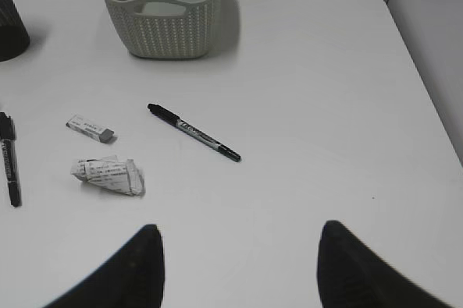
Looking down the gripper's axis, the fingertips are behind the dark pen near x=158, y=111 by 36.3 cm.
Looking through the wrist camera, the vertical separation between the gripper's forward line and the basket near x=156, y=29 is 3.7 cm up.
Centering the tool tip on the paper near x=116, y=175 calls for a sideways translation of 12.3 cm to the left.
The forward offset of the basket near x=156, y=29 from the gripper's fingertips along the gripper's pointing direction is 42.2 cm.
Measured sideways from the fingers, the position of the basket near x=156, y=29 is 10.2 cm to the left.
The forward offset of the paper near x=116, y=175 from the gripper's fingertips along the gripper's pointing direction is 25.4 cm.
